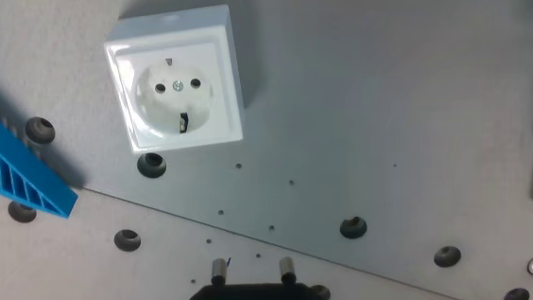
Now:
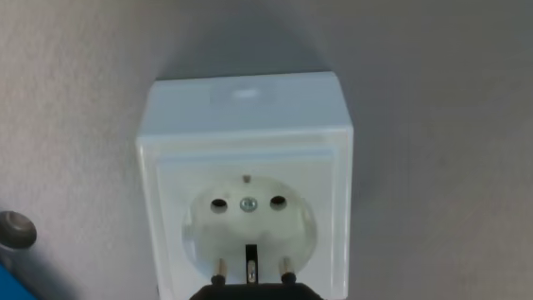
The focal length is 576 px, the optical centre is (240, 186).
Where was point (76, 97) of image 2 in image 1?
[71, 35]
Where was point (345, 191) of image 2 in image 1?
[226, 64]
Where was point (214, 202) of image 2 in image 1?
[157, 87]
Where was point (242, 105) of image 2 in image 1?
[166, 23]
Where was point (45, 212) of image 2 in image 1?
[59, 116]
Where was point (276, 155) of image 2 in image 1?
[183, 45]
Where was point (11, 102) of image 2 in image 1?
[32, 42]
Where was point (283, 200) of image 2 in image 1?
[198, 81]
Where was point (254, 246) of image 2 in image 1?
[185, 113]
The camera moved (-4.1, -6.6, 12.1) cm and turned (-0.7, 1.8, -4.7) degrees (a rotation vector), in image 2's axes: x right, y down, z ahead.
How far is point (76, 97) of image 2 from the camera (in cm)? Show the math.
In image 1: (71, 35)
Lens distortion: small
With the camera's turn undone = (71, 35) rotated by (0.7, -1.8, 4.7) degrees = (64, 12)
Shift in y = 12 − 97 = -85 px
Pixels from centre = 12 − 186 = -174 px
Depth = (focal length × move down − pixels from centre × move ahead) ÷ shift = (576 × (-6.6) − (-174) × 12.1) ÷ (-85) = (-3801.6 − (-2105.4)) ÷ (-85) = -1696.2 ÷ (-85) = 20.0 cm
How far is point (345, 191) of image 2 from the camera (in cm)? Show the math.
In image 1: (226, 64)
Lens distortion: small
With the camera's turn undone = (226, 64) rotated by (0.7, -1.8, 4.7) degrees = (218, 55)
Shift in y = 55 − 191 = -136 px
Pixels from centre = 55 − 186 = -131 px
Depth = (focal length × move down − pixels from centre × move ahead) ÷ shift = (576 × (-6.6) − (-131) × 12.1) ÷ (-136) = (-3801.6 − (-1585.1)) ÷ (-136) = -2216.5 ÷ (-136) = 16.3 cm
